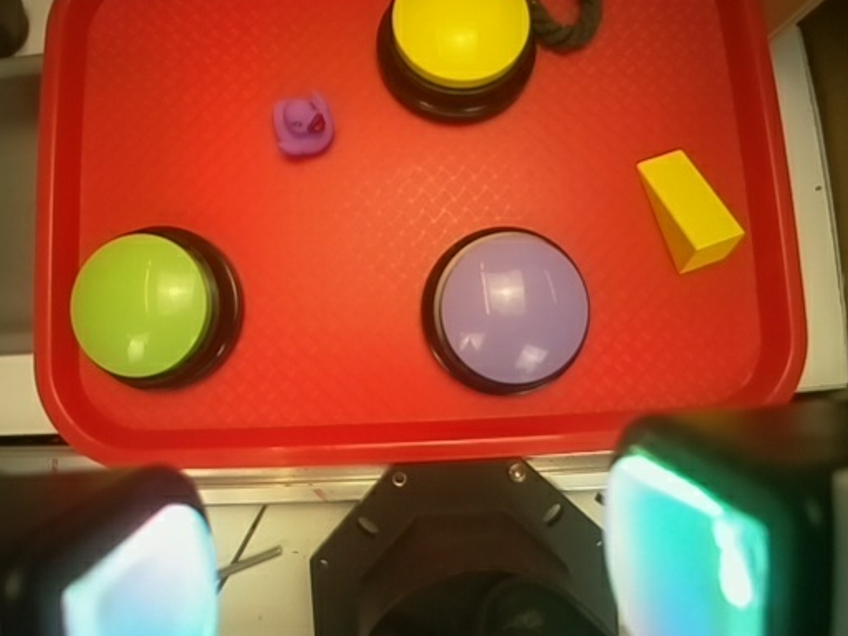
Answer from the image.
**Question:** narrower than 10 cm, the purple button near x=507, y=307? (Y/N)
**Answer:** Y

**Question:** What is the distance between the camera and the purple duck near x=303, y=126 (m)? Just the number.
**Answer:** 0.294

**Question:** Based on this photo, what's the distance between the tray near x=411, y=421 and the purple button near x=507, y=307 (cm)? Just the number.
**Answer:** 8.1

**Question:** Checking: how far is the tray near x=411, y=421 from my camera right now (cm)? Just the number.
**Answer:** 29.4

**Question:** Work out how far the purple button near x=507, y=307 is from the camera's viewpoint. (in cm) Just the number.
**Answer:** 27.2

